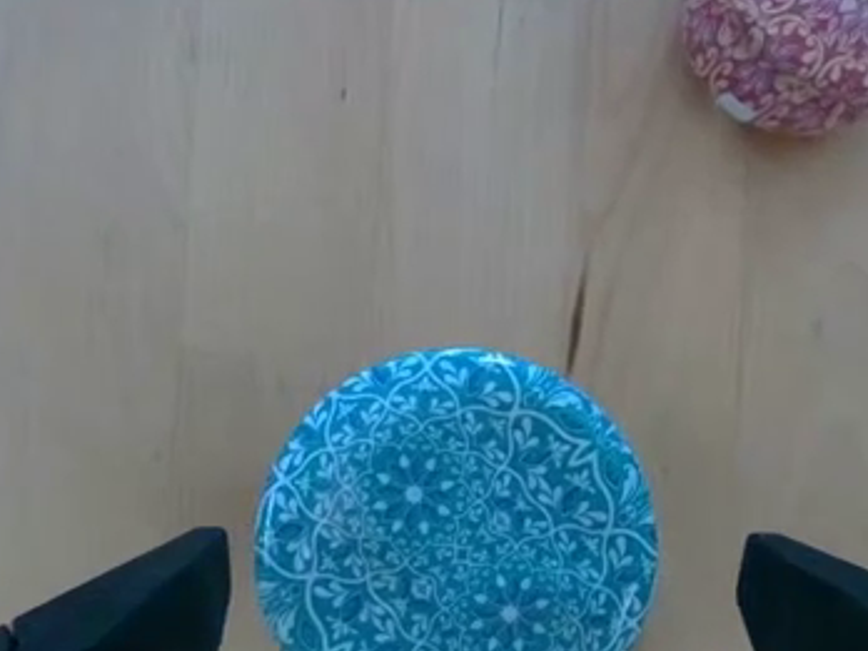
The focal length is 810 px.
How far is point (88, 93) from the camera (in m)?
0.197
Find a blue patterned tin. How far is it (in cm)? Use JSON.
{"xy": [455, 547], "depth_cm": 11.9}
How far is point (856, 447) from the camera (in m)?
0.207
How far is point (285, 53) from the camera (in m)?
0.200
